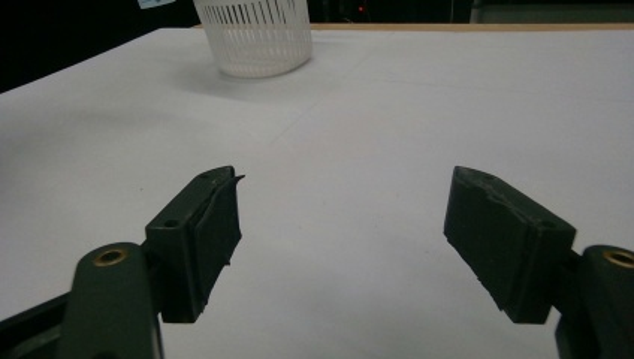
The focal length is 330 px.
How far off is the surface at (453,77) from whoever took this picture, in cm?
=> ~30.6 centimeters
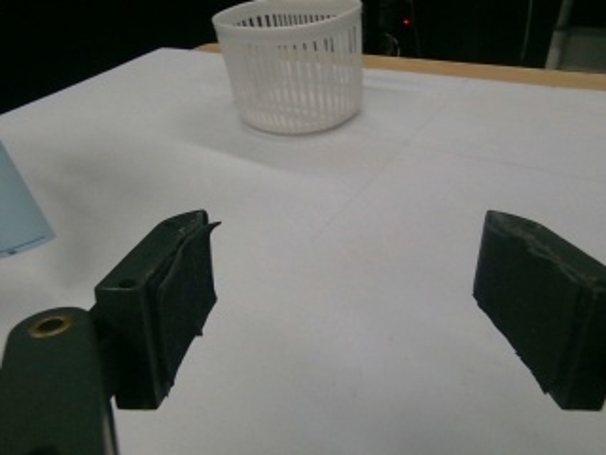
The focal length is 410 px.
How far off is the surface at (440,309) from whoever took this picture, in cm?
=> ~20.4 centimeters
